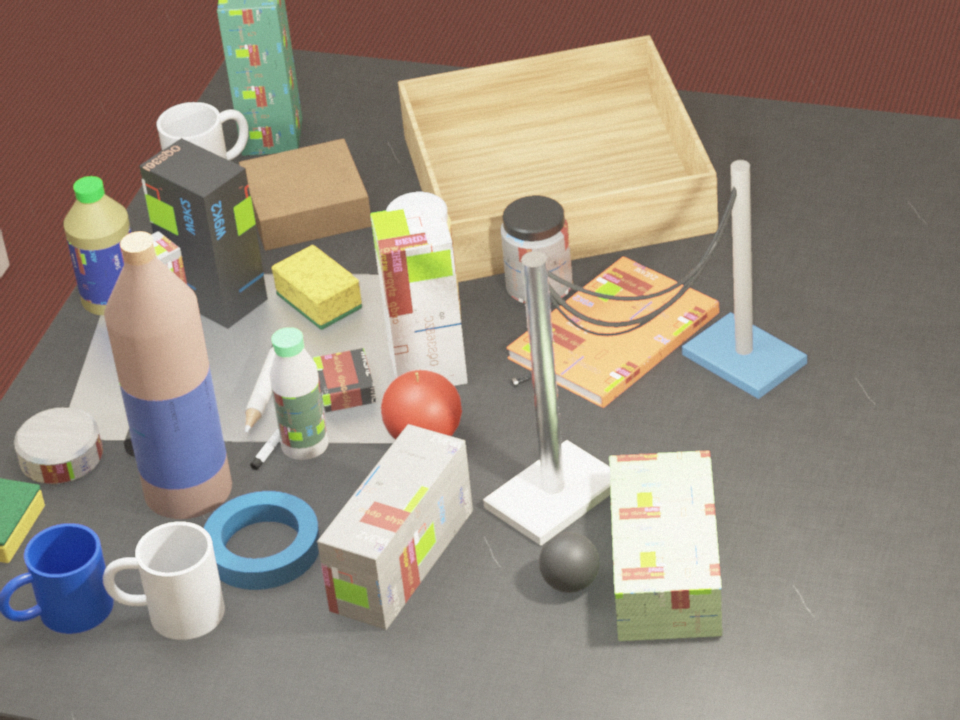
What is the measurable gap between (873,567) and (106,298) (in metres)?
0.893

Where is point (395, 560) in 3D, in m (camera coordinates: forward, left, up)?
(2.440, 0.078, -0.185)

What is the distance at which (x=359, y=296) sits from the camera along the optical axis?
9.240ft

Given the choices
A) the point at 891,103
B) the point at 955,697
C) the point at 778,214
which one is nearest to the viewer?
the point at 955,697

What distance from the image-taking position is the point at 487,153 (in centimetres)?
302.4

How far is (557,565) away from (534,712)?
0.488 feet

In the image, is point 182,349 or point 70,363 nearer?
point 182,349

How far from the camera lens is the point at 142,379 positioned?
2485 mm

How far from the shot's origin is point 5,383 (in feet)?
13.182

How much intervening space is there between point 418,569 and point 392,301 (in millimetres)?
295

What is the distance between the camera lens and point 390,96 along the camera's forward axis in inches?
123.40

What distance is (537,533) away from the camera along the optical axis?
99.33 inches

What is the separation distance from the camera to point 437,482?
2.482 metres

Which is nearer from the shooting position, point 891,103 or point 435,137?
point 435,137

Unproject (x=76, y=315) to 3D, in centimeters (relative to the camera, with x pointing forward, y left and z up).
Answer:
(286.1, 43.7, 4.8)

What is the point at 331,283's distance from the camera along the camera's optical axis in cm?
280.3

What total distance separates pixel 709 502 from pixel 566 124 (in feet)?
2.380
